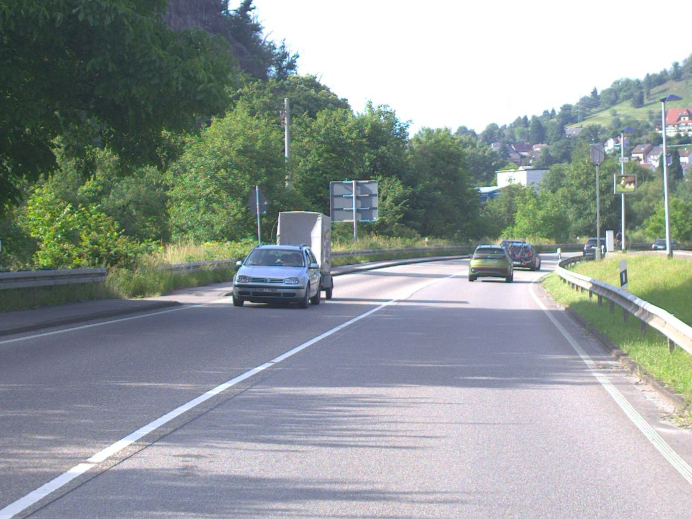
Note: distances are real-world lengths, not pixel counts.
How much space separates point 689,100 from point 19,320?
24744 mm

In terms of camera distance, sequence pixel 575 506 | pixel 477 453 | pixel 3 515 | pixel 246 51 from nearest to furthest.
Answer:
1. pixel 3 515
2. pixel 575 506
3. pixel 477 453
4. pixel 246 51

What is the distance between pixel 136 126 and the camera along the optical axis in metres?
36.0

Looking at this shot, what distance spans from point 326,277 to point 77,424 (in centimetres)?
2589

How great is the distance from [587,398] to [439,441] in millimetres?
4287

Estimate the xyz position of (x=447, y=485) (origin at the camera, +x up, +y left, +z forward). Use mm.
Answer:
(-1467, -660, 11136)

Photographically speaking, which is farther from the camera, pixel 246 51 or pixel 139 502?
pixel 246 51

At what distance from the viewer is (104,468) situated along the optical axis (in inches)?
455

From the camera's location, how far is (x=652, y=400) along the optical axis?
1762cm

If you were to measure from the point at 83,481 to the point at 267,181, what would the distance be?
2507 inches

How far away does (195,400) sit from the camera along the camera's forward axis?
1676 centimetres

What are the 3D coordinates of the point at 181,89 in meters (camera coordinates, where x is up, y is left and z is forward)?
(3.07, 3.00, 31.17)

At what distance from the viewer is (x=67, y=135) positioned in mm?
35002

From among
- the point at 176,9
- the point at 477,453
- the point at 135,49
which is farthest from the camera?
the point at 176,9

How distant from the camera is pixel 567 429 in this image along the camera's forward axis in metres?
14.7

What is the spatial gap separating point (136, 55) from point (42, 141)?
19.0 feet

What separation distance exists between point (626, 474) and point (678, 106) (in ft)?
121

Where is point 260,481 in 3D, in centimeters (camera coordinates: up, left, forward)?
(-145, 56, 1121)

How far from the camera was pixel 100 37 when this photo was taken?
100 feet

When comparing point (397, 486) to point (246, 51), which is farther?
point (246, 51)

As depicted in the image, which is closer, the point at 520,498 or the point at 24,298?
the point at 520,498

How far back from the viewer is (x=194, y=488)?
35.3ft

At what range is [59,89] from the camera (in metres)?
31.2
